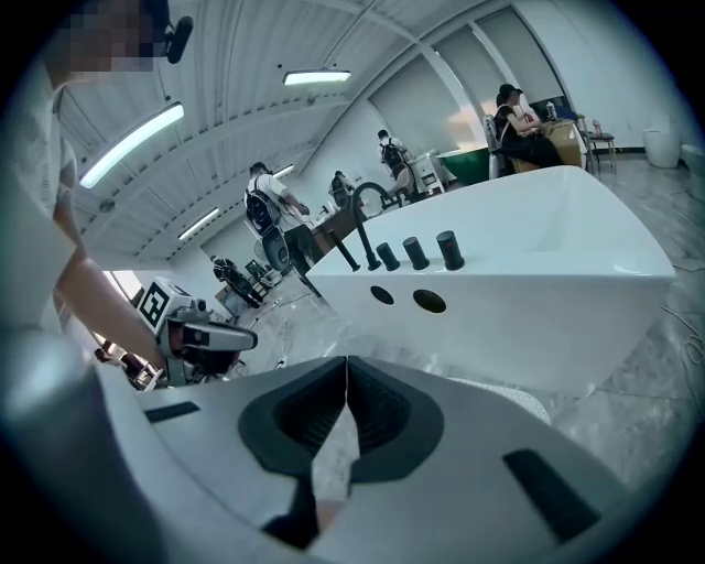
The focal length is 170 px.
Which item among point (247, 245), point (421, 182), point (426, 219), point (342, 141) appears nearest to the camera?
point (426, 219)

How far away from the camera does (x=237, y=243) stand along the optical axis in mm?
4605

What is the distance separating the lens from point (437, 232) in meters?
0.54

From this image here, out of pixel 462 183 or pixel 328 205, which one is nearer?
pixel 328 205

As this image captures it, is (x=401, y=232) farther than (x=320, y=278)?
No

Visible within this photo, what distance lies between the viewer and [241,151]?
2.52 m

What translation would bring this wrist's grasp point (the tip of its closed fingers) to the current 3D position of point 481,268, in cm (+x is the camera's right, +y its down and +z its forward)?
(28.7, -7.6, 20.0)

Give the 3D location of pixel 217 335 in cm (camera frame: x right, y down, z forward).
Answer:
(-18.4, 7.7, 18.5)

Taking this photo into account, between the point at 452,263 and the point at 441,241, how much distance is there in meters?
0.06

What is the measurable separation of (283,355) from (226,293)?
174.78 inches

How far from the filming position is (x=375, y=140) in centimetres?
311.3

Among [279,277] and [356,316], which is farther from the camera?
[279,277]

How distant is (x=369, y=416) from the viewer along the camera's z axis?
73mm

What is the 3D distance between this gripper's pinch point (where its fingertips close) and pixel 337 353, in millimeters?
1199

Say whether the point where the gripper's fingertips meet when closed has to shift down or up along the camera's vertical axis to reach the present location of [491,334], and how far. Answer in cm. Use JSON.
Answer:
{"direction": "down", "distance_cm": 10.4}

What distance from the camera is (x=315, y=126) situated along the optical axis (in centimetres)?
327.3

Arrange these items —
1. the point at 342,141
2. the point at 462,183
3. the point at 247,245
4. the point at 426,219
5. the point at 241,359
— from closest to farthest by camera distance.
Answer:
the point at 426,219, the point at 241,359, the point at 462,183, the point at 342,141, the point at 247,245

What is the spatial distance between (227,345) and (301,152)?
17.887ft

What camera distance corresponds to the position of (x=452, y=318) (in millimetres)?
459

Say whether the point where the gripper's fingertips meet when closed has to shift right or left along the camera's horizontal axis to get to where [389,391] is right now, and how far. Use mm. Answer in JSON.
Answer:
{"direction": "right", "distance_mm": 23}

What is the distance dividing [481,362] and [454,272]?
440mm

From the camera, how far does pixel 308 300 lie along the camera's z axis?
2391 millimetres

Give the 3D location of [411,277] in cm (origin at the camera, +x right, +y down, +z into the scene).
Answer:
(16.9, -0.6, 46.0)

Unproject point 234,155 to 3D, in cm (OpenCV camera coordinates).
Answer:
(-237.7, -248.3, 247.0)

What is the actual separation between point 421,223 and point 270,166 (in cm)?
487.8

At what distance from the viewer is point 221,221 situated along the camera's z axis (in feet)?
14.23

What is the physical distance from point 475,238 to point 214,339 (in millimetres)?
605
